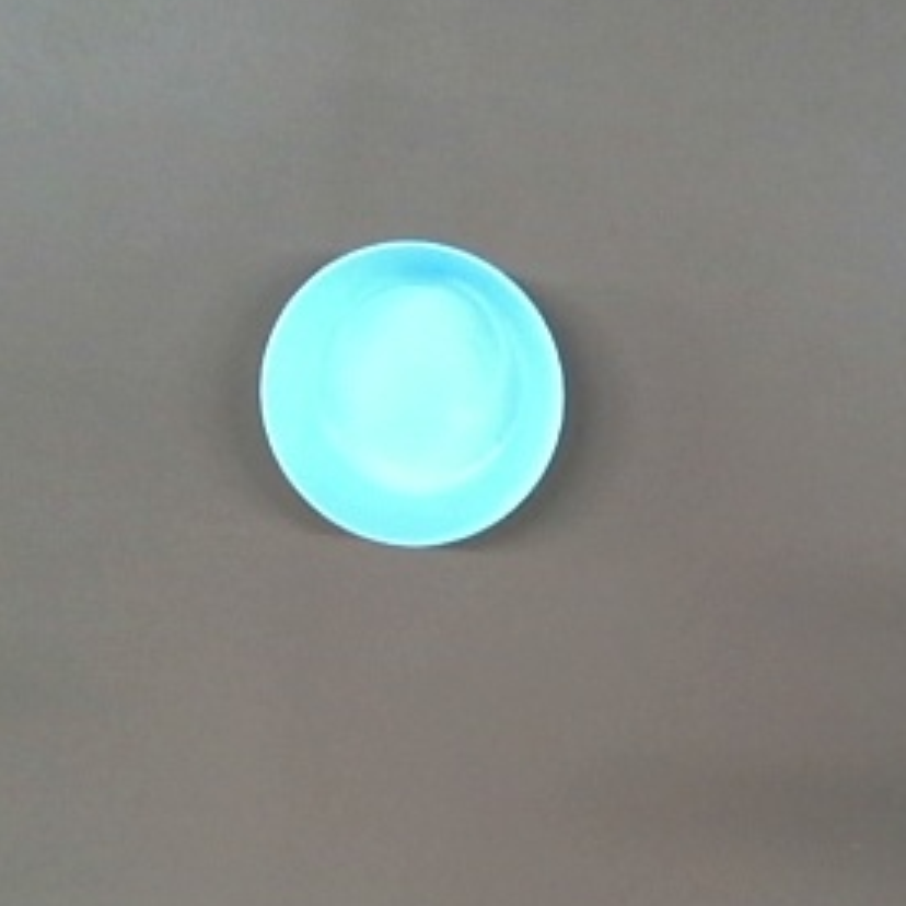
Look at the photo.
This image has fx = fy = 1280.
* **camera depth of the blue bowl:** 53.8 cm
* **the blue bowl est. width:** 12.0 cm
